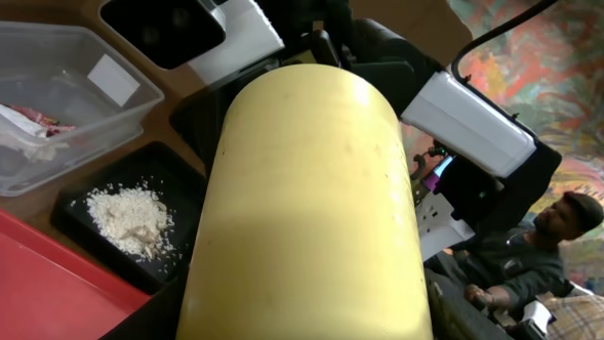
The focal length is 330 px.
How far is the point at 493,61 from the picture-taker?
10.521 ft

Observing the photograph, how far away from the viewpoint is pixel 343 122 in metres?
0.10

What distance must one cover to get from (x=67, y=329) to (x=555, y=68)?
411.9cm

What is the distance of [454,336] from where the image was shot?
0.254 ft

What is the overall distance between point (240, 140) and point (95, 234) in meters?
0.41

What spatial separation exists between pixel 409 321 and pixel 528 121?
3.99 metres

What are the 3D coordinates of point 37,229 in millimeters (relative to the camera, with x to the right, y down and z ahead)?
(-300, 68, 379)

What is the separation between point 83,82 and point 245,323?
71.1 cm

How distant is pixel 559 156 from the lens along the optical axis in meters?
0.34

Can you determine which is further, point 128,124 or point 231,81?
point 128,124

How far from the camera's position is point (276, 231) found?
0.07 m

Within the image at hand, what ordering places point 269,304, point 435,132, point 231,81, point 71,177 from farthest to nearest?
point 71,177 → point 435,132 → point 231,81 → point 269,304

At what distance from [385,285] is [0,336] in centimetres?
39.5

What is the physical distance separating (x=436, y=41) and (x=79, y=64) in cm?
77.0

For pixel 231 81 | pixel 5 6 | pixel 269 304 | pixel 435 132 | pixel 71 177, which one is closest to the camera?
pixel 269 304

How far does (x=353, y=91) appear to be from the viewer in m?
0.10

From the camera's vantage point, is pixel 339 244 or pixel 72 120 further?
pixel 72 120

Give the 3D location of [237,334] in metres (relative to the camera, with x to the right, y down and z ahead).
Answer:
(-0.013, 0.033, 0.066)

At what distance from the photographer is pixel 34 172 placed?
1.422ft

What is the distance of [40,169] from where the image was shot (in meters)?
0.44

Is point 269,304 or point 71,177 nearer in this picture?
point 269,304

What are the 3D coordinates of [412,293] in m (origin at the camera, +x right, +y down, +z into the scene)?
(0.026, 0.029, 0.077)

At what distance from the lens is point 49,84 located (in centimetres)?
57.1
